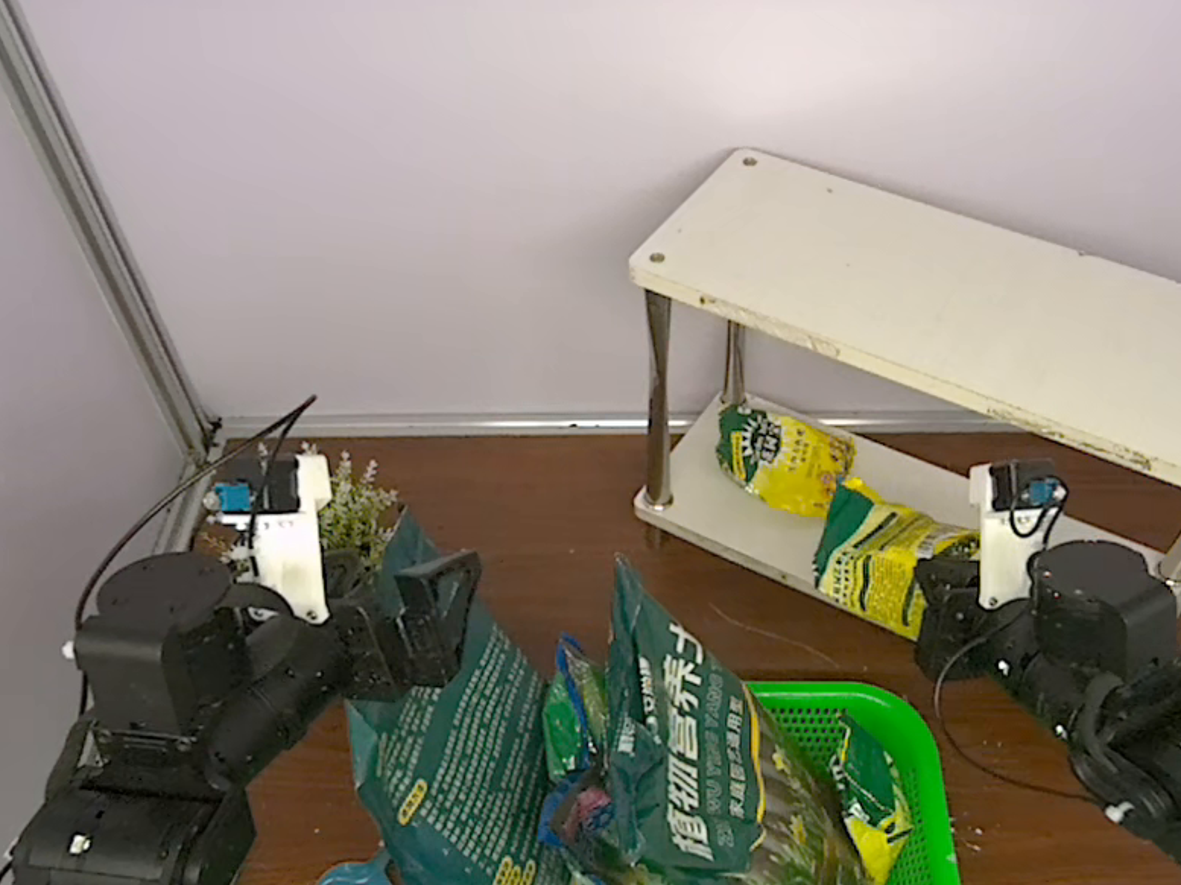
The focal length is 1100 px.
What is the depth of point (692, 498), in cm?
108.3
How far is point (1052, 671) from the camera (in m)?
0.603
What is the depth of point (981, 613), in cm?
69.0
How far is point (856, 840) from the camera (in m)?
0.839
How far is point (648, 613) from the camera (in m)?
0.752
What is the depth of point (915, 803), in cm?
85.9
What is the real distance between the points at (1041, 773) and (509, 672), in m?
0.492
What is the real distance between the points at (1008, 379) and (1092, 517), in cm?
33.9
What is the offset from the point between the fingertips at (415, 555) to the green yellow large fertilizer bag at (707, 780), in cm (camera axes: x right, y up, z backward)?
18.4, -14.9, -3.7
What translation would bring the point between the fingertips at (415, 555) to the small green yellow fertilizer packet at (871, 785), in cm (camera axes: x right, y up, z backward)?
31.7, -18.1, -16.0
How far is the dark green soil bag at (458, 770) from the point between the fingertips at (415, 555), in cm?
14.8
